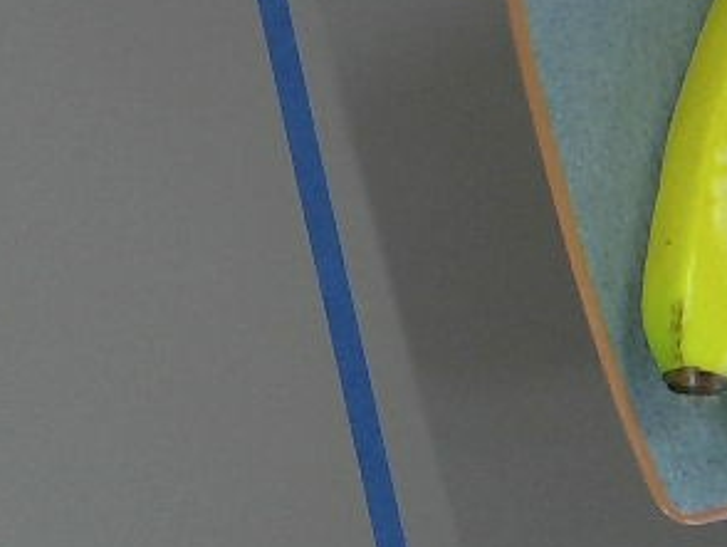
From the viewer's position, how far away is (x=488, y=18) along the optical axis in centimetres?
40.4

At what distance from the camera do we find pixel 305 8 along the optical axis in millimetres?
398

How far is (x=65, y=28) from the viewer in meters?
0.39

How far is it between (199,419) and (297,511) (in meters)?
0.05

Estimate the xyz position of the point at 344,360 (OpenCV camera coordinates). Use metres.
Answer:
(-0.007, 0.030, 0.401)

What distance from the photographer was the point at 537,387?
16.05 inches

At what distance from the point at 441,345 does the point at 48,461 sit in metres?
0.14

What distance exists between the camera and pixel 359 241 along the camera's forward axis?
401 millimetres

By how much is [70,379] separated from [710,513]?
0.680ft

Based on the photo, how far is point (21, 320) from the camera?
389 millimetres

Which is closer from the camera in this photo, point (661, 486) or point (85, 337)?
point (661, 486)

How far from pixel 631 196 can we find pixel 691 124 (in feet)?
0.09

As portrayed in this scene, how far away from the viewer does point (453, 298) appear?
0.40 meters

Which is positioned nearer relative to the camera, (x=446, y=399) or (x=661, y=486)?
(x=661, y=486)

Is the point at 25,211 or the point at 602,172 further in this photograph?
the point at 25,211

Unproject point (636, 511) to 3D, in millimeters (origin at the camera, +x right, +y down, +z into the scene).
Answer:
(93, 81, 412)

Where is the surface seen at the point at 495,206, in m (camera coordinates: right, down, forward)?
(0.045, -0.023, 0.405)

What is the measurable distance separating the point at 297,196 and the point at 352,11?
0.220 feet

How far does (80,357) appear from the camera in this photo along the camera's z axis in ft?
1.28

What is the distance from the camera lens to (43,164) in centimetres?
38.9
